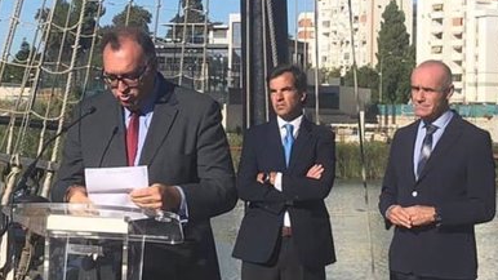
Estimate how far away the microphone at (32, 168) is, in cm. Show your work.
Opposite edges: (82, 111), (15, 202)
Physical size parallel to the image plane ≈ 33.7 cm
Apparent size = sqrt((82 - 15)^2 + (202 - 111)^2) = 113 px
Focal length ≈ 1290 px
Depth = focal length * physical size / apparent size = 1290 * 33.7 / 113 = 384.7 cm
